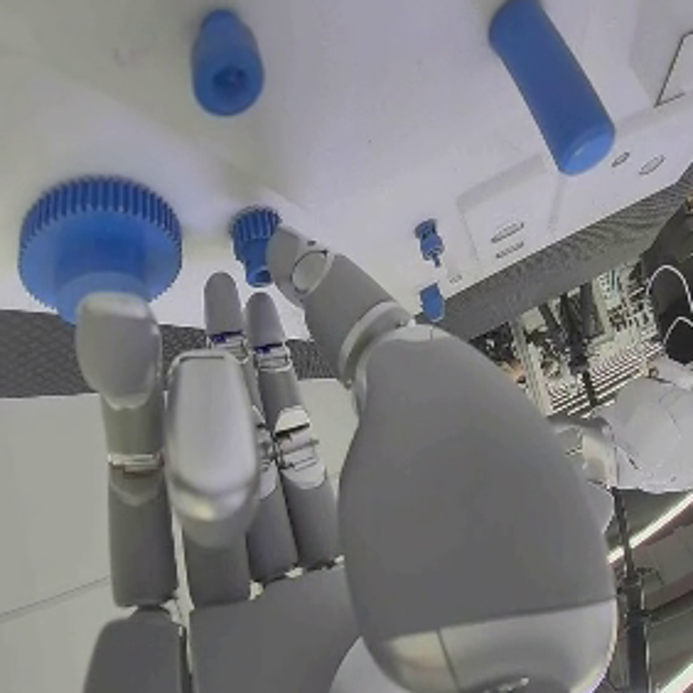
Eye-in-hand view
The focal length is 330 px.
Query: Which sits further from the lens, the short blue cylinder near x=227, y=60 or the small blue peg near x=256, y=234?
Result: The small blue peg
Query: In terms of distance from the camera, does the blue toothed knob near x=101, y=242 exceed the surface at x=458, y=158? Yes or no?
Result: No
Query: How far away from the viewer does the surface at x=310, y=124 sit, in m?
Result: 0.086m
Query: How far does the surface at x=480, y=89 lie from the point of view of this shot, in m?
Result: 0.086m
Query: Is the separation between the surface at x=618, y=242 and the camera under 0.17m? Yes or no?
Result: No
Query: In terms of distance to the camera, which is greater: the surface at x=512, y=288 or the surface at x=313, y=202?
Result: The surface at x=512, y=288
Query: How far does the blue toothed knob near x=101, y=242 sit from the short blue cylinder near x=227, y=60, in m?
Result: 0.076m
